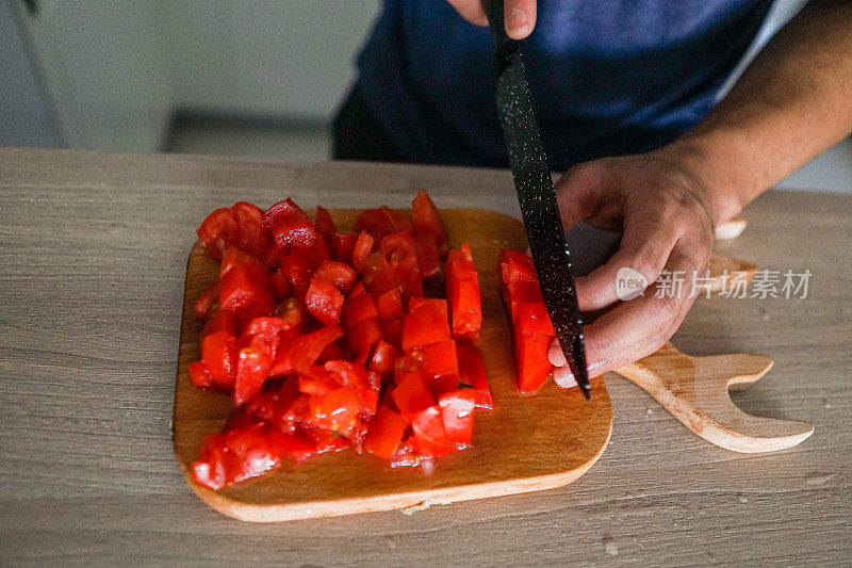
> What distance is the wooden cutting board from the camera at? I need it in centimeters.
41.1 centimetres
